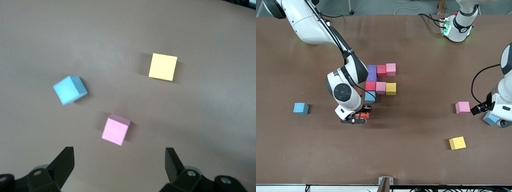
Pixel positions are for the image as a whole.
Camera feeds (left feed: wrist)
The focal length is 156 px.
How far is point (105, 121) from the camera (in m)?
0.498
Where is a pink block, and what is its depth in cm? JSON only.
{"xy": [115, 129], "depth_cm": 43.3}
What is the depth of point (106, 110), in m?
0.493
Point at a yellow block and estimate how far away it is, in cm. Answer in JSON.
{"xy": [162, 66], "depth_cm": 39.1}
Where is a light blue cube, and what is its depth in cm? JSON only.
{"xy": [70, 89], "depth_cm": 43.4}
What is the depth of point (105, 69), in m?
0.476
